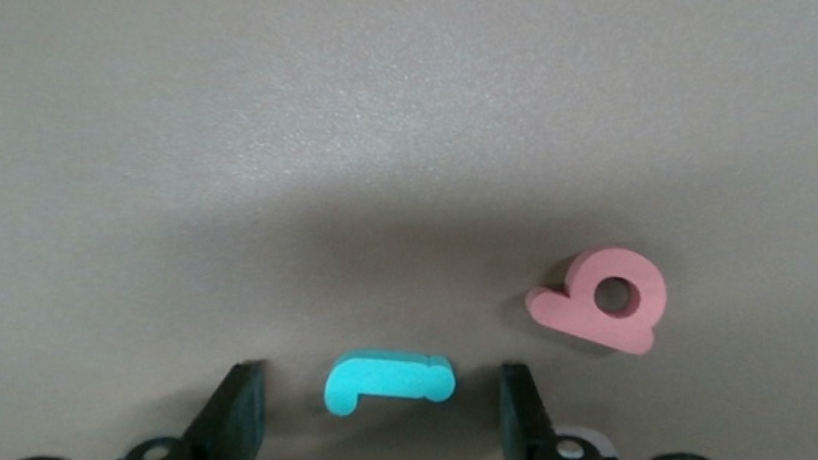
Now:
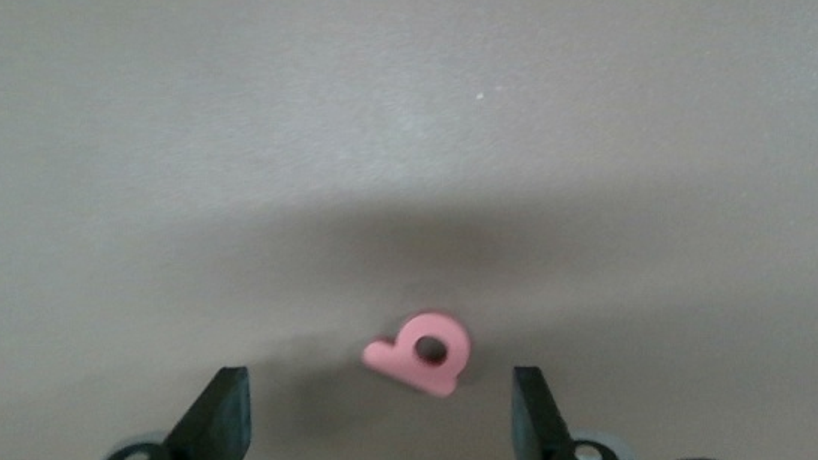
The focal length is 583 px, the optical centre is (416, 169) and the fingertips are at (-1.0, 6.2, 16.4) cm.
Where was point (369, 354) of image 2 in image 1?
[537, 306]
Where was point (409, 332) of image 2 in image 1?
[587, 274]
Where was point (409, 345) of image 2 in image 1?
[589, 291]
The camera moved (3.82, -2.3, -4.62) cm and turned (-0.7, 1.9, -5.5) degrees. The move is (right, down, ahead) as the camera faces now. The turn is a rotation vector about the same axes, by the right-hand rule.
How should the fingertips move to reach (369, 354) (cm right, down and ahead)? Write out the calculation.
Match in image 1: (537, 306)
Lens distortion: small
Corrected for the turn = (537, 306) rotated by (0.7, -1.9, 5.5) degrees = (503, 308)
Parallax in x = 503 - 369 = 134 px
Pixels from centre = 503 - 416 = 87 px
Depth = (focal length * move right - pixels from centre * move ahead) / parallax = (583 * 3.82 - 87 * (-4.62)) / 134 = (2227.06 - (-401.94)) / 134 = 2629 / 134 = 19.6 cm
Right of the camera = (x - centre x) * depth / focal length = (369 - 416) * 19.6 / 583 = -1.6 cm
Down from the camera = (y - centre y) * depth / focal length = (354 - 169) * 19.6 / 583 = 6.2 cm
From the fingertips = (right, down, depth) - fingertips = (-1.6, 6.2, 19.6) - (-1.0, 6.2, 16.4) = (-0.6, 0.0, 3.2) cm
Between the fingers? no
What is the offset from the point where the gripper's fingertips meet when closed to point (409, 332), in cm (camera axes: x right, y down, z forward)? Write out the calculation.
Match in image 1: (587, 274)
Lens distortion: small
Corrected for the turn = (587, 274) rotated by (0.7, -1.9, 5.5) degrees = (556, 281)
Parallax in x = 556 - 409 = 147 px
Pixels from centre = 556 - 416 = 140 px
Depth = (focal length * move right - pixels from centre * move ahead) / parallax = (583 * 3.82 - 140 * (-4.62)) / 147 = (2227.06 - (-646.8)) / 147 = 2873.86 / 147 = 19.6 cm
Right of the camera = (x - centre x) * depth / focal length = (409 - 416) * 19.6 / 583 = -0.2 cm
Down from the camera = (y - centre y) * depth / focal length = (332 - 169) * 19.6 / 583 = 5.5 cm
From the fingertips = (right, down, depth) - fingertips = (-0.2, 5.5, 19.6) - (-1.0, 6.2, 16.4) = (0.8, -0.7, 3.2) cm
Between the fingers? no
